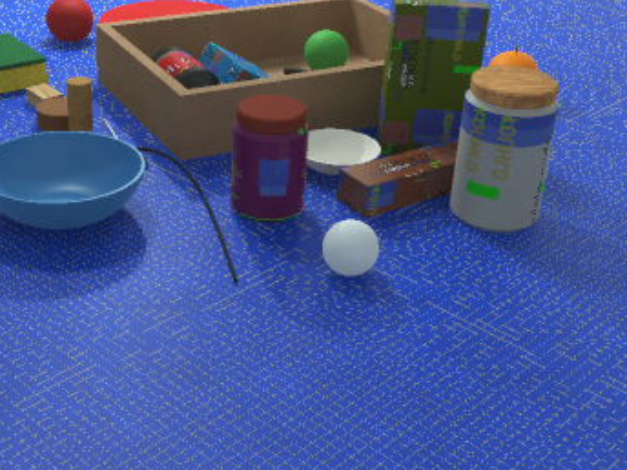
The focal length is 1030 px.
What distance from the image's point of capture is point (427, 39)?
1074mm

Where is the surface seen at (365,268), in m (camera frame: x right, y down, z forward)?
(0.044, 0.029, 0.891)

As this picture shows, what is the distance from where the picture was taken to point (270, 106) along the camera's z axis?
3.145 ft

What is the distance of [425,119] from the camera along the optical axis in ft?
3.668

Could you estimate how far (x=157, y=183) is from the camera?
3.425ft

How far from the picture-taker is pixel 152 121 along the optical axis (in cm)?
114.4

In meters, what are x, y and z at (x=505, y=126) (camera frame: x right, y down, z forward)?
(0.174, -0.099, 0.940)

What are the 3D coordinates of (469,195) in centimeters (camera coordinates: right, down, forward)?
(14.8, -3.8, 98.8)

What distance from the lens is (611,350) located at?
2.747 feet

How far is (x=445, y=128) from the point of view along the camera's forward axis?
3.684 feet

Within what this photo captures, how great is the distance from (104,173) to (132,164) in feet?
0.122

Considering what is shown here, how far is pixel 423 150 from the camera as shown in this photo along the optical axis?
1.071m

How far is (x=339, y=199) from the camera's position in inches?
40.61
